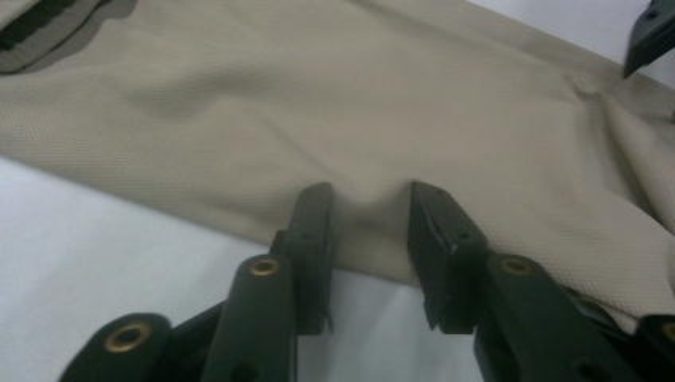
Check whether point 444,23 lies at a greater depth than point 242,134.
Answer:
Yep.
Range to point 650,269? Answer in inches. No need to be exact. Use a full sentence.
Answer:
Seen from the camera, point 650,269 lies at a depth of 4 in.
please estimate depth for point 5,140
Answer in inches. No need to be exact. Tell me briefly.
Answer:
The depth at point 5,140 is 4 in.
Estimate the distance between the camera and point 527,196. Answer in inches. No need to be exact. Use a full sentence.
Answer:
In this image, the depth of point 527,196 is roughly 5 in.
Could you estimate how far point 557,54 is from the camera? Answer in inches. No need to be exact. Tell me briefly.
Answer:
From the lens, point 557,54 is about 6 in away.
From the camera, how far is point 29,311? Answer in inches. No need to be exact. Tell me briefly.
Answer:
The z-distance from the camera to point 29,311 is 4 in.
